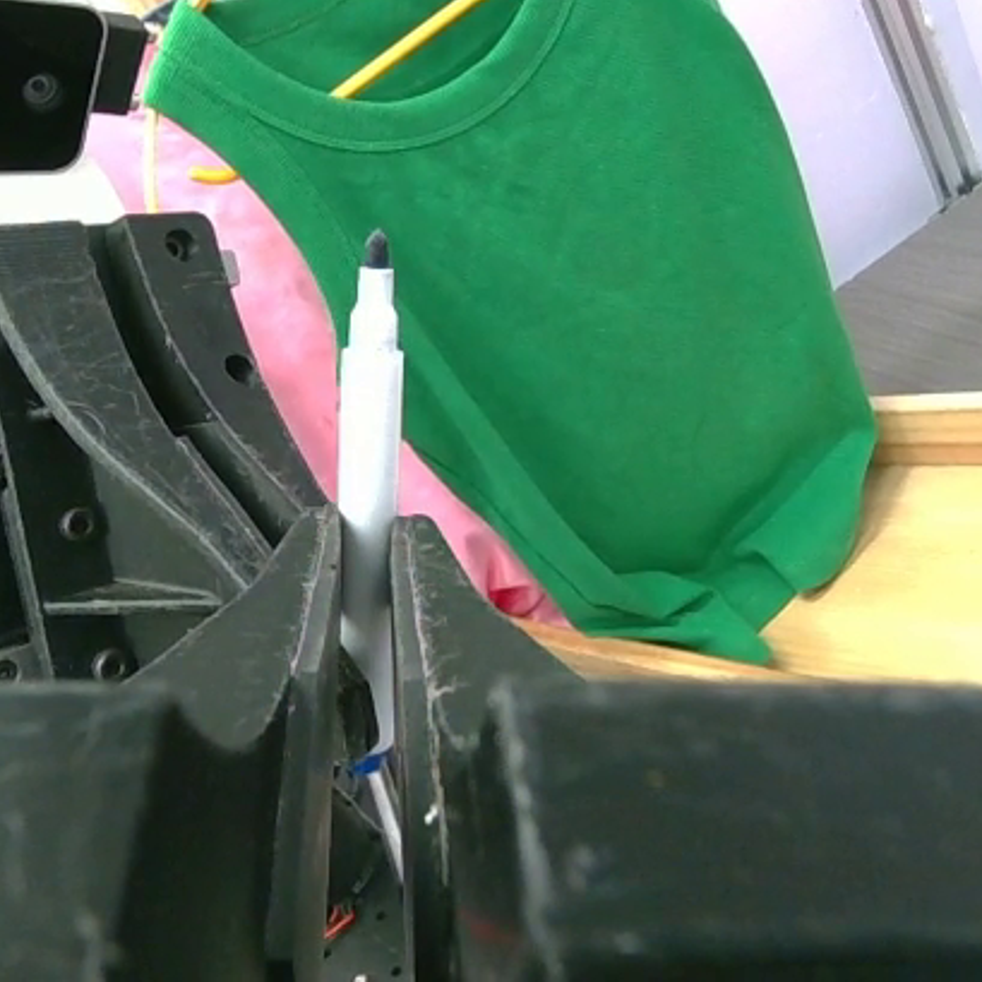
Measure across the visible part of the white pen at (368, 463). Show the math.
True size ≈ 6.7 cm
Opposite edges: (363, 673), (375, 233)
Size in pixels = √((375 − 363)² + (673 − 233)²) = 440 px
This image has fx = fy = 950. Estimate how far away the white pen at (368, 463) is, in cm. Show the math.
Distance from the camera = focal length × true size ÷ size in pixels = 950 × 6.7 ÷ 440 = 14.5 cm
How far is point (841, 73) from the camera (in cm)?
84.5
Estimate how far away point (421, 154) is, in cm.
45.3
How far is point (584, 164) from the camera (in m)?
0.48
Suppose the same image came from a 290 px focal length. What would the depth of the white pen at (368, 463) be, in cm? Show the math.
Distance from the camera = focal length × true size ÷ size in pixels = 290 × 6.7 ÷ 440 = 4.4 cm
